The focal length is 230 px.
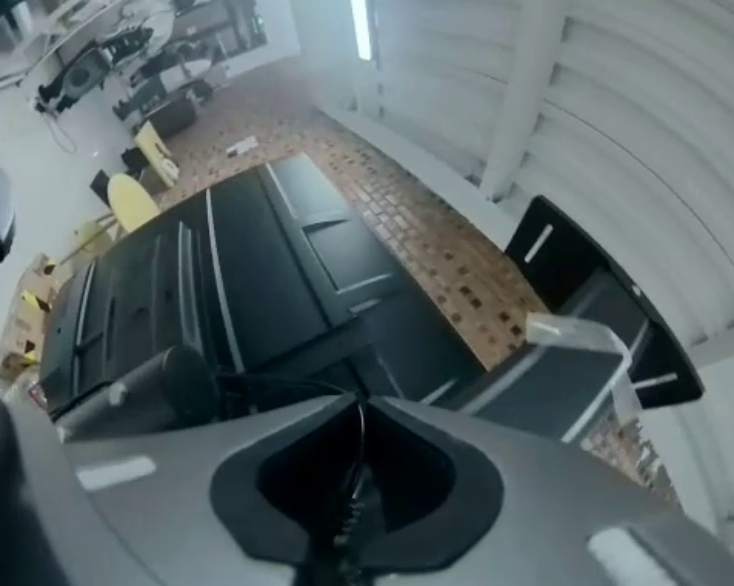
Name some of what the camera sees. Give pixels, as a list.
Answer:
- thin black cable [360,420]

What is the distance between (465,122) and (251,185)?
1.393m

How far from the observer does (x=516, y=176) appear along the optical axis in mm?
1091

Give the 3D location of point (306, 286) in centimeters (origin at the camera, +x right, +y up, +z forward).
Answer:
(-7.2, 0.7, 27.3)

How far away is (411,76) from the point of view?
127.5 centimetres

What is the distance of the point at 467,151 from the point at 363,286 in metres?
1.492

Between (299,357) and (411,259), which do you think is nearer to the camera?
(299,357)

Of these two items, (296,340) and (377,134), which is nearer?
(296,340)

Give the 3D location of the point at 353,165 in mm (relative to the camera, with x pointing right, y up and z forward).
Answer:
(-96, 890, 1492)

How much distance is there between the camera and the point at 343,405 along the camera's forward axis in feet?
0.315

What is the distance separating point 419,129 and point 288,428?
2.012 meters

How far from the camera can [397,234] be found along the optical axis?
1165 mm

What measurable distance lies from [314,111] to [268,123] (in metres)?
0.511

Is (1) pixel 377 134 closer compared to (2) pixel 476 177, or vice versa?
(2) pixel 476 177

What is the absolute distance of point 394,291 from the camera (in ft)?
0.920

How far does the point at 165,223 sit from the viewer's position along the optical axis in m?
0.384

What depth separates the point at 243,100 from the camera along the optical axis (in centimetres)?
260.3

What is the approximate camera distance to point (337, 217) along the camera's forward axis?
35.0 cm
